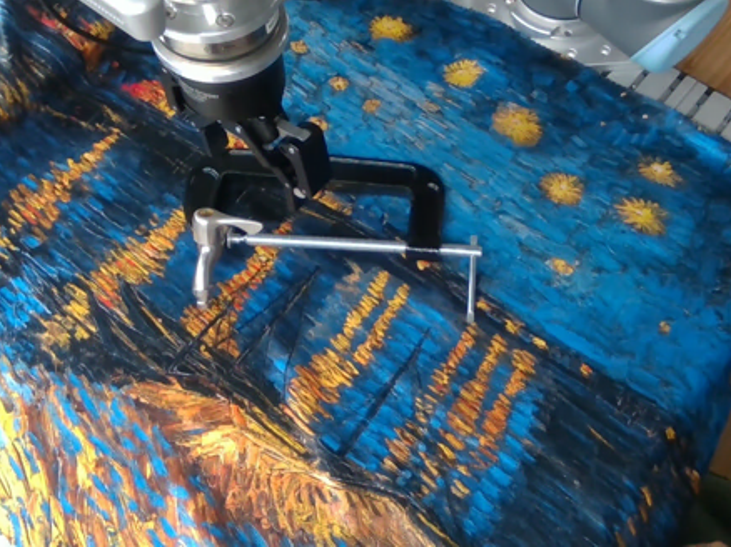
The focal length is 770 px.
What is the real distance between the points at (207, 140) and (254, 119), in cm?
10.5
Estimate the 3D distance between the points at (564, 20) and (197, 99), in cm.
61.6
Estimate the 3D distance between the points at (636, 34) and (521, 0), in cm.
18.8
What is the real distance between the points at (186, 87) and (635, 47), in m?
0.572
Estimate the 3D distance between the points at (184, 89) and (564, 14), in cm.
61.1
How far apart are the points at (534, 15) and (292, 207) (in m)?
0.534
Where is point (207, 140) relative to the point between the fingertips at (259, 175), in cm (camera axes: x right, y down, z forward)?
-4.0, -2.8, -1.2
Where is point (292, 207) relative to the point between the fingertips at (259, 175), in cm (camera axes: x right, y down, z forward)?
3.2, 2.8, -2.8
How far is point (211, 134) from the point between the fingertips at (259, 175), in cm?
5.1
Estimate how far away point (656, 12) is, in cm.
83.9
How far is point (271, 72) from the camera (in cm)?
51.3
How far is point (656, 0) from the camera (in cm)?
82.6
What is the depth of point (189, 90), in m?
0.512
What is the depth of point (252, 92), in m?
0.511
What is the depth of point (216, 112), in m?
0.519
